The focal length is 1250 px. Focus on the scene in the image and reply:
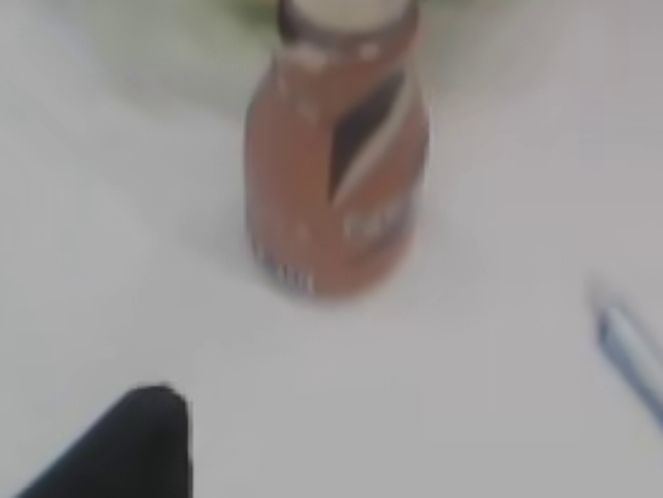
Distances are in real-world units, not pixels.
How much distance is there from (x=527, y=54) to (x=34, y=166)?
19.0cm

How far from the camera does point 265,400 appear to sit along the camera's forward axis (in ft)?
1.36

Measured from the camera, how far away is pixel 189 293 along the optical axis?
0.43 m

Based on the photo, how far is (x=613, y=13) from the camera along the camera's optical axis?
0.49 meters

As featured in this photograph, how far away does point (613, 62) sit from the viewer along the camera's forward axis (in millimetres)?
483

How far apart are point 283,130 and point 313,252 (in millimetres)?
59

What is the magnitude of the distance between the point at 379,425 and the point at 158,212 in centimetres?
10.9

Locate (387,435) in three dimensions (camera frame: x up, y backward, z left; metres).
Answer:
(-0.060, -0.408, -0.018)

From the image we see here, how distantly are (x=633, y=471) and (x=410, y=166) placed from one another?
0.13m

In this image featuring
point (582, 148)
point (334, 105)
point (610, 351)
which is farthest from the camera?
point (582, 148)

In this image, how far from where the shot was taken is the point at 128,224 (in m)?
0.44

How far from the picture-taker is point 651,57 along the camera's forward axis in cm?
48.5

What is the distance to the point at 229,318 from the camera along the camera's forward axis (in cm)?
42.6

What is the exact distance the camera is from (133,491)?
0.10 m

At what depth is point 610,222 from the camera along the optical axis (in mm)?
448

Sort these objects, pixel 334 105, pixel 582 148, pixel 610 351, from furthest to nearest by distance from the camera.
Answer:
pixel 582 148
pixel 610 351
pixel 334 105

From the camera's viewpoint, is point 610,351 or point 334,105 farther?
point 610,351

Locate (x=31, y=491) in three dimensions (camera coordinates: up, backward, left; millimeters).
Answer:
(-18, -100, 23)

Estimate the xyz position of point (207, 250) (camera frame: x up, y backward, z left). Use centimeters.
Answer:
(0.0, -43.8, 4.3)

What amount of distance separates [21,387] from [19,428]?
13mm

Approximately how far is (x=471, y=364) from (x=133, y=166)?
0.14 metres

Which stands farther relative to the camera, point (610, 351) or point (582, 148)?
point (582, 148)
